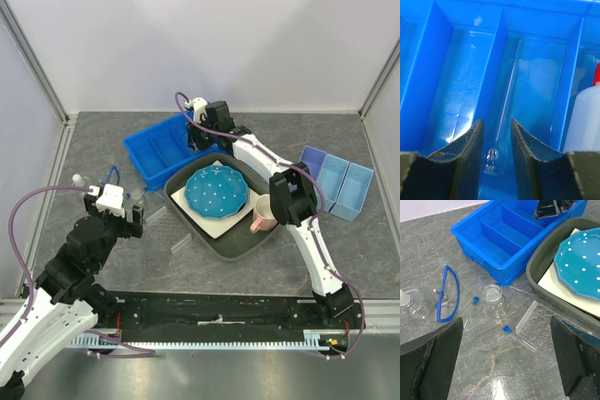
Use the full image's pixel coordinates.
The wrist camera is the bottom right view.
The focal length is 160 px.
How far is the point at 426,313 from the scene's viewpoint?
1.343 ft

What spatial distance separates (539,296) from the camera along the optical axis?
39.6 cm

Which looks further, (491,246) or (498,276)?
(491,246)

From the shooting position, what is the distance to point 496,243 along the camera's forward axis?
0.474m

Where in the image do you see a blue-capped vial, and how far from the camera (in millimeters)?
(518, 337), 357 millimeters

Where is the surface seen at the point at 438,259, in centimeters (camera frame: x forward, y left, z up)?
(49.7, 18.5, 12.2)

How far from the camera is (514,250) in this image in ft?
1.389

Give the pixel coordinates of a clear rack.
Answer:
(544, 325)

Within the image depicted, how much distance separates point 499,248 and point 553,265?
0.557ft

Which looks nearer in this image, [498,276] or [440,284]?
[498,276]

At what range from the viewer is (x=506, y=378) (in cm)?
32.6

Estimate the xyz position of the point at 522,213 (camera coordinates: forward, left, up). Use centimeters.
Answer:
(53.0, -7.3, 28.2)

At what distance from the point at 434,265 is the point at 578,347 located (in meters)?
0.483

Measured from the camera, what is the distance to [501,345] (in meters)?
0.357

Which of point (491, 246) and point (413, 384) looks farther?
point (491, 246)

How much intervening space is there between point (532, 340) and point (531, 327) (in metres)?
0.028

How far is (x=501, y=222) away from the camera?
1.708ft

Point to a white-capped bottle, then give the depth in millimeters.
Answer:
[404, 302], 358 millimeters

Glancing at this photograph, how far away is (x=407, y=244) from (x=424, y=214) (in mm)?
144

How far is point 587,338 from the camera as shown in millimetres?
91

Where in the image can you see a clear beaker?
[494, 300]
